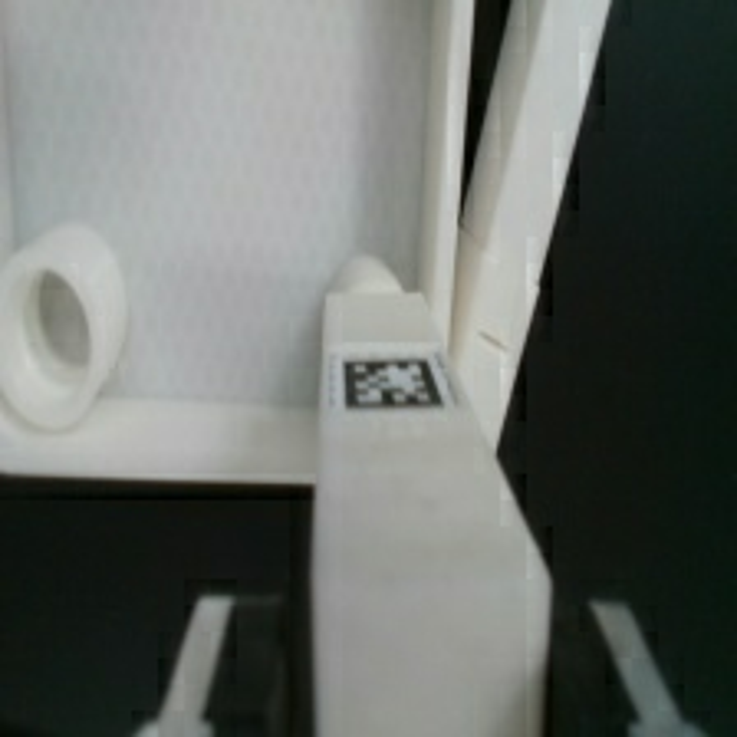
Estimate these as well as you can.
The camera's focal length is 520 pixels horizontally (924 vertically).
What's the depth to the point at (123, 327) in cm? 18.2 cm
Of the two, the point at (245, 373) and the point at (643, 607), which one is farther back? the point at (643, 607)
Roughly how far is the point at (116, 80) from the point at (225, 116) in the actual scene in cm? 3.5 cm
depth from camera for the point at (225, 116)
(in cm) 18.0 cm
